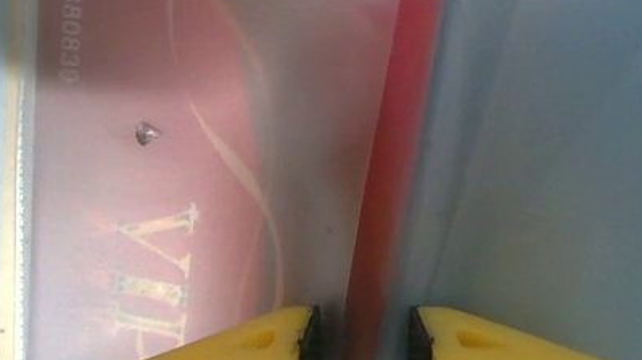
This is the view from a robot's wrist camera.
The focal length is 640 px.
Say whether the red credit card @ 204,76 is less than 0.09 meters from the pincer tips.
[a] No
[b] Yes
[b]
